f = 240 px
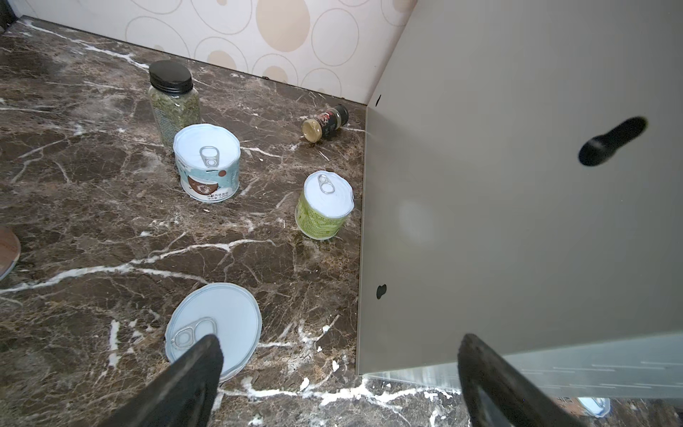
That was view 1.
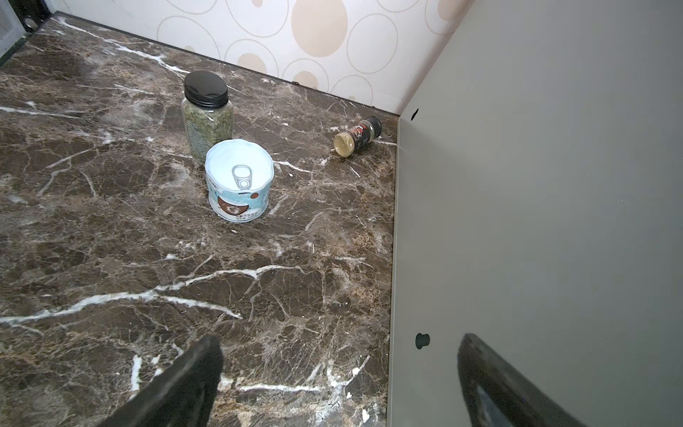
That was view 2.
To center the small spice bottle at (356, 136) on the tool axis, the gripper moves 0.038m to the right and 0.012m up.
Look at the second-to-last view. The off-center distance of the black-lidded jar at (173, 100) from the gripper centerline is 0.193m to the left.
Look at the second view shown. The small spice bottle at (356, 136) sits 0.422m from the camera.
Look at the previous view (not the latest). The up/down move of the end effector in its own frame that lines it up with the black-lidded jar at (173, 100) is 0.073m up.
